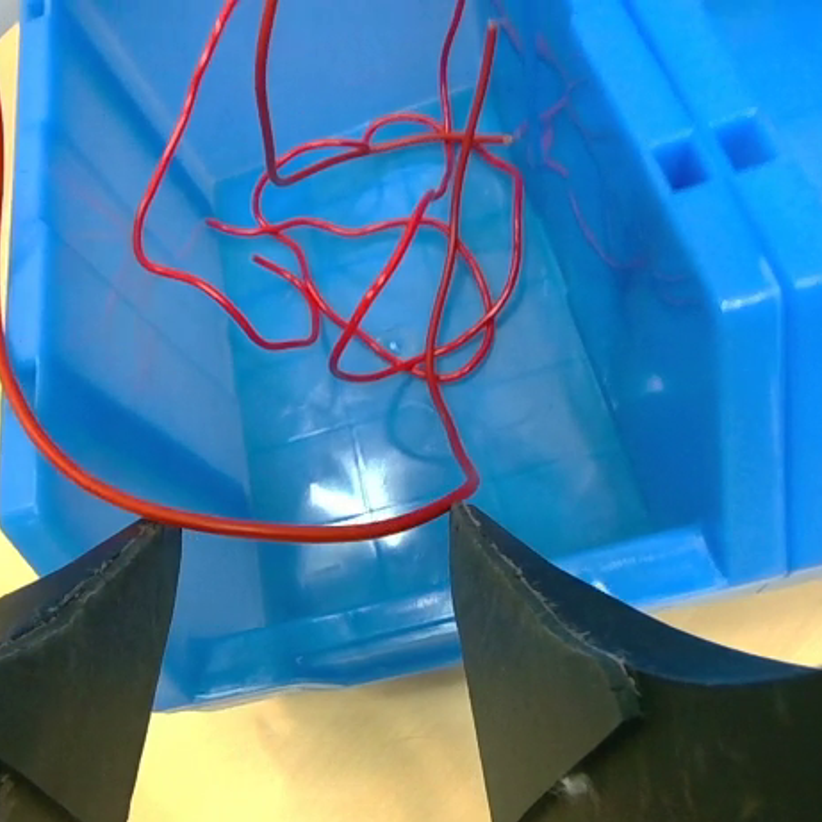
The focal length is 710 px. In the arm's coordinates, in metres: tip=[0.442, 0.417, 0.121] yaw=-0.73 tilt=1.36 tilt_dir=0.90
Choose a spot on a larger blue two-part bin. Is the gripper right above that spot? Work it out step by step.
Larger blue two-part bin: at (624, 411)
Going straight down, the gripper lands at: (397, 611)
Offset right in the image ≈ 0.074 m
Offset up in the image ≈ 0.046 m
Image right, in the arm's axes = (cos(yaw), sin(yaw)) = (cos(-0.73), sin(-0.73)) = (0.745, -0.667)
Image up, in the arm's axes = (-sin(yaw), cos(yaw)) = (0.667, 0.745)
Move = offset right * image right + offset up * image up = 0.074 * (0.745, -0.667) + 0.046 * (0.667, 0.745) = (0.086, -0.015) m
New position = tip + move = (0.442, 0.417) + (0.086, -0.015) = (0.528, 0.402) m
Distance to move = sqrt(0.086^2 + (-0.015)^2) = 0.087 m
Lined up (within 0.02 m)? 0.087 >= 0.02, so no
